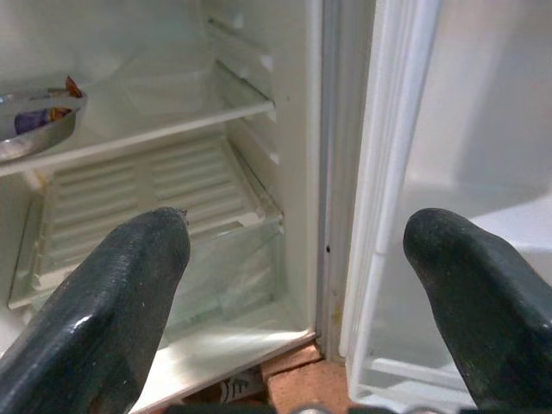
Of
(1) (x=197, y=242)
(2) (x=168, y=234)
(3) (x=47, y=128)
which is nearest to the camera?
(2) (x=168, y=234)

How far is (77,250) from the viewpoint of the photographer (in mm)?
479

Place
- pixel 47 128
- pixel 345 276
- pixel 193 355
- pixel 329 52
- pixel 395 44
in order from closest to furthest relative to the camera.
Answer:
1. pixel 395 44
2. pixel 329 52
3. pixel 47 128
4. pixel 345 276
5. pixel 193 355

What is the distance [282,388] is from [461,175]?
48.1cm

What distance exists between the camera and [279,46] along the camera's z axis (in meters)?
0.377

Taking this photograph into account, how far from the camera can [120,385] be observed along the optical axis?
0.211ft

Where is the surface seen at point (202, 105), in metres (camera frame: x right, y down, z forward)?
(-0.097, -0.127, 0.441)

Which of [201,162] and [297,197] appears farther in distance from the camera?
[201,162]

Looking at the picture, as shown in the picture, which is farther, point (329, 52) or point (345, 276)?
point (345, 276)

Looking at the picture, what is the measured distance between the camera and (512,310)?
61 mm

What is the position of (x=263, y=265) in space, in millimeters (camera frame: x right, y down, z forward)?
(-27, 102, 610)

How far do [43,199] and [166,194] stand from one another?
20.9 cm

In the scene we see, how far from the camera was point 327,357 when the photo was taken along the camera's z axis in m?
0.626

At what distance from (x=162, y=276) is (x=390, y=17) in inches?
8.09

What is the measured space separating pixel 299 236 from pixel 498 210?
265 millimetres

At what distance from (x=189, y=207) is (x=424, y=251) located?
1.570ft

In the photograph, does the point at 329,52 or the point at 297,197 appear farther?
the point at 297,197

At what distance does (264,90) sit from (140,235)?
405 millimetres

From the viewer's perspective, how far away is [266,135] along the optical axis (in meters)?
0.497

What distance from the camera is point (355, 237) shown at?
0.336 meters

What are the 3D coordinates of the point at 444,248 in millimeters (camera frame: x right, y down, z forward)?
(39, 10, 83)

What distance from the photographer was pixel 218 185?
0.573 metres

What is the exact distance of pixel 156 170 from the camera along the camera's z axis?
61.4 cm
